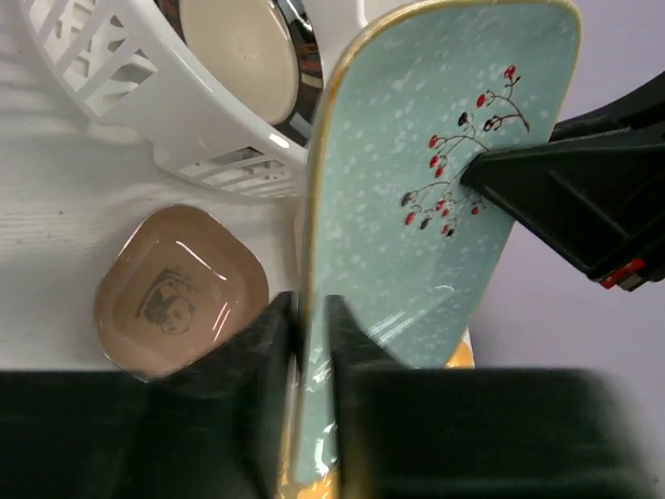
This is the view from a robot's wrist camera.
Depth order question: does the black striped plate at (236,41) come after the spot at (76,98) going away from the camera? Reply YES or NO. YES.
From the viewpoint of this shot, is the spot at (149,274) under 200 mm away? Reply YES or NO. NO.
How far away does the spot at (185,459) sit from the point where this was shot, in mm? 47 mm.
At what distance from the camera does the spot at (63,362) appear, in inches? 11.6 in.
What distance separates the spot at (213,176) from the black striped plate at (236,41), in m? 0.148 m.
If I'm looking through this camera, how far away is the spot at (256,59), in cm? 43.3 cm.
